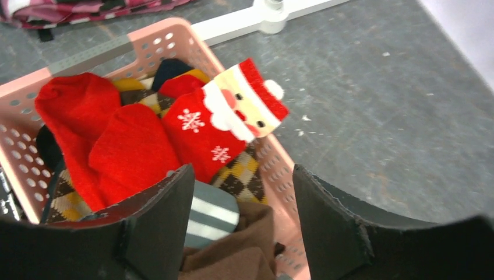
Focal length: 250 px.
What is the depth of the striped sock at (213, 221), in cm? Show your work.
Real size ≈ 4.6 cm
Opposite edges: (209, 244), (219, 188)
Size in pixels = √((219 − 209)² + (244 − 188)²) = 57 px
Depth = focal length × real size / size in pixels = 250 × 4.6 / 57 = 20.2 cm
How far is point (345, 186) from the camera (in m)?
0.34
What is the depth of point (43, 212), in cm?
19.3
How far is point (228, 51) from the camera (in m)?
0.38
